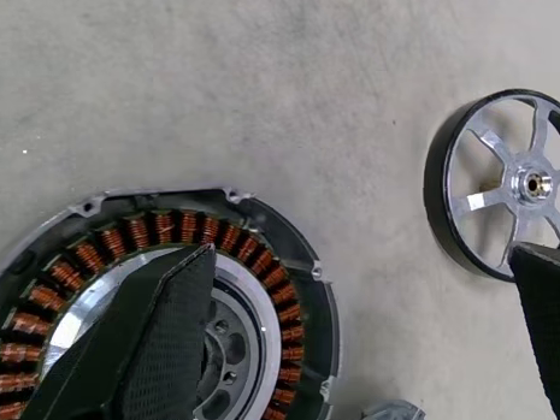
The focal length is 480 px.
- How far from the camera would you say the motor housing at (233, 342) is? Use a full sentence.
- The photo places the motor housing at (233, 342) at a depth of 12.1 centimetres.
- Can you tell if the spot at (508, 218) is more than 31 centimetres away from the camera?
- no
- From where this photo was taken, how far away is the spot at (69, 122)? Tell me briefly.
- The spot at (69, 122) is at a depth of 12.2 centimetres.
- distance from camera to the spot at (75, 359)? Use a full sentence.
- The photo places the spot at (75, 359) at a depth of 6.5 centimetres.
- am i right that the spot at (182, 55) is further from camera than the spot at (443, 231)
- no
- Does the spot at (0, 320) lie farther from the camera than the spot at (259, 205)?
- no
- What's the distance between the spot at (75, 359) and the motor housing at (233, 342)? Use a full sentence.
- Measured in 3D, the distance from the spot at (75, 359) to the motor housing at (233, 342) is 6.0 centimetres.
